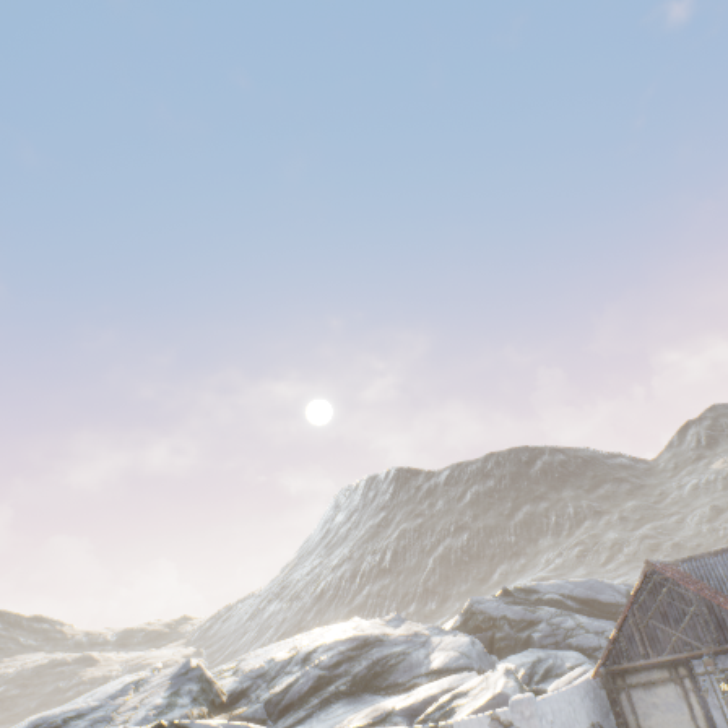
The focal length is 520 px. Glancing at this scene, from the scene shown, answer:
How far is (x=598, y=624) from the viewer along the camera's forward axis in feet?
105

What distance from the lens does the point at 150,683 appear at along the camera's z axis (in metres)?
24.9

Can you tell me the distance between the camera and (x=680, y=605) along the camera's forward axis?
53.4ft

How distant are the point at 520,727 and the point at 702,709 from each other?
6.54 metres

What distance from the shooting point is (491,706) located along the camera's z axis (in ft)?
60.9

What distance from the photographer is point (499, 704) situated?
18575mm

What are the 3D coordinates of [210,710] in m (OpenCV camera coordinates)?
(-6.74, 15.97, 24.65)

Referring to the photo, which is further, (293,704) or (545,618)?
(545,618)

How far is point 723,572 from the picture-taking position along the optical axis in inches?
815

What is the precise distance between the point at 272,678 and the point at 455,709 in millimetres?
11749

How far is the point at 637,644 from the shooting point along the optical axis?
16.6 metres

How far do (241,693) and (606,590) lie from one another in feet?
83.7

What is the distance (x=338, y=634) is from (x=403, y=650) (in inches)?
176

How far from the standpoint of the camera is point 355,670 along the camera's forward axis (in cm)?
2717

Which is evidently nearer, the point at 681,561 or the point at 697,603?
the point at 697,603

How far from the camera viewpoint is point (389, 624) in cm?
3350

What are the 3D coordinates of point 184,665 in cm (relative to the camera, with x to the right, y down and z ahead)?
(-800, 1404, 2508)

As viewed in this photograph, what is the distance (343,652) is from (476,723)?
1518cm

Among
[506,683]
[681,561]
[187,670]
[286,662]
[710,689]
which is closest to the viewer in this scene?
[710,689]

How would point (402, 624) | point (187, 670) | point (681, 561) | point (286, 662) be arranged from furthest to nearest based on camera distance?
point (402, 624), point (286, 662), point (187, 670), point (681, 561)

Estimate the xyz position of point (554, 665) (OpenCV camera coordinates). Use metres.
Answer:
(10.58, 16.52, 27.02)

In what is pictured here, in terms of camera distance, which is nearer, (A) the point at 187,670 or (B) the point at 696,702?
(B) the point at 696,702

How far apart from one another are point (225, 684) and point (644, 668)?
22.5m
